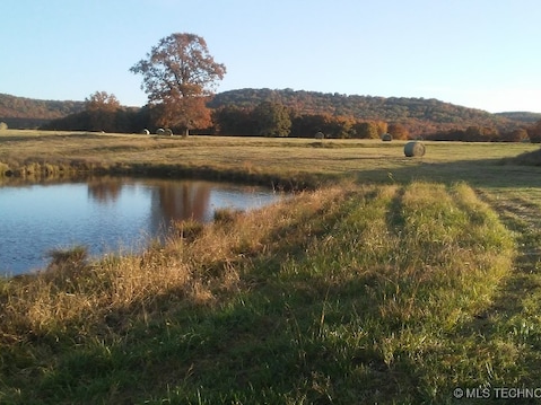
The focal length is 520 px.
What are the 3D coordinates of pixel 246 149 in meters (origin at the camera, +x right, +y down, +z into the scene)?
(-1.87, -4.19, 41.28)

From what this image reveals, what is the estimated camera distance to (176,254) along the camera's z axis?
966cm

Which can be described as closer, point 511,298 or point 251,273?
point 511,298

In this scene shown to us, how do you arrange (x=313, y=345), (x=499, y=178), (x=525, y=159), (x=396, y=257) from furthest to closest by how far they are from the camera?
1. (x=525, y=159)
2. (x=499, y=178)
3. (x=396, y=257)
4. (x=313, y=345)

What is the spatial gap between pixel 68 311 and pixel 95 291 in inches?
34.1

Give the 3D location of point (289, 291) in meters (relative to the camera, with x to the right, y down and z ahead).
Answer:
(0.24, 1.14, 6.68)

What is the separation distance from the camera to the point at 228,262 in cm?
880

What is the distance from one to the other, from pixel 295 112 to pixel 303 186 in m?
52.2

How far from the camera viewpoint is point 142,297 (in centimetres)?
735

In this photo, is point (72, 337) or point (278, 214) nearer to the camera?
point (72, 337)

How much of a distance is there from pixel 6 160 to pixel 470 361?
32.7 meters

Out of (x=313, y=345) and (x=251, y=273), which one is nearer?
(x=313, y=345)

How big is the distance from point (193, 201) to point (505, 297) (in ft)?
55.7

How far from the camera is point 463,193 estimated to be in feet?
52.2

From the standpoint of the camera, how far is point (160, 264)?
892cm

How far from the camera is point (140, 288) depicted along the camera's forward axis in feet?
24.8

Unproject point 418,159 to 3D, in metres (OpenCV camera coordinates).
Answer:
(9.56, -2.78, 33.85)

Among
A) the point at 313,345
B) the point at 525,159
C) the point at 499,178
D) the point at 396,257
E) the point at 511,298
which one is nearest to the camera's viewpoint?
the point at 313,345

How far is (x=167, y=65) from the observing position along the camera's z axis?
46.5 m

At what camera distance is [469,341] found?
15.1ft

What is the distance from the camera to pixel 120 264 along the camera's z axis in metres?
8.50

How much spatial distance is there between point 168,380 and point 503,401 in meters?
2.82

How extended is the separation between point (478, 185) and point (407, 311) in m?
16.1
